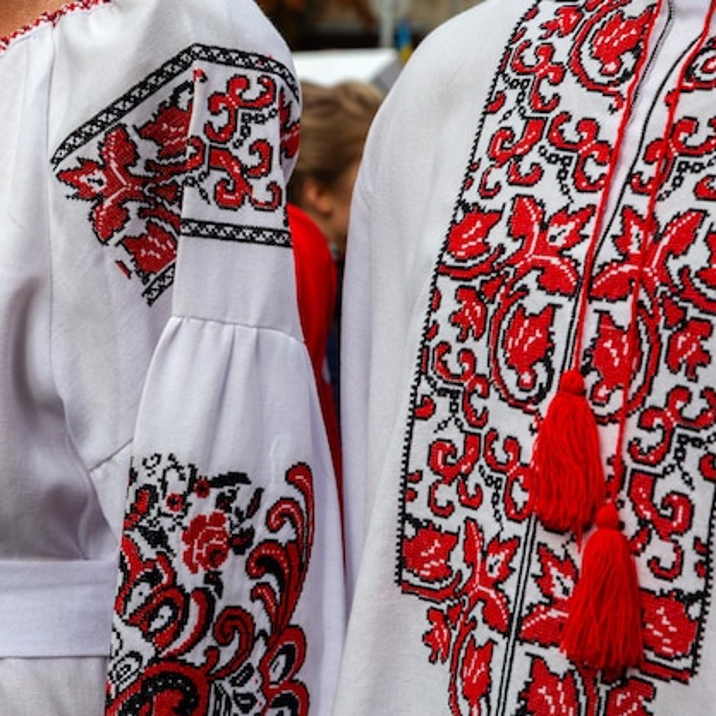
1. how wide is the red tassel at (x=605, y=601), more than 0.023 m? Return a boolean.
True
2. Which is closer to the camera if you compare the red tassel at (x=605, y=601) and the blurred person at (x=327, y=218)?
The red tassel
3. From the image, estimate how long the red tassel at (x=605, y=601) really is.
0.10 m
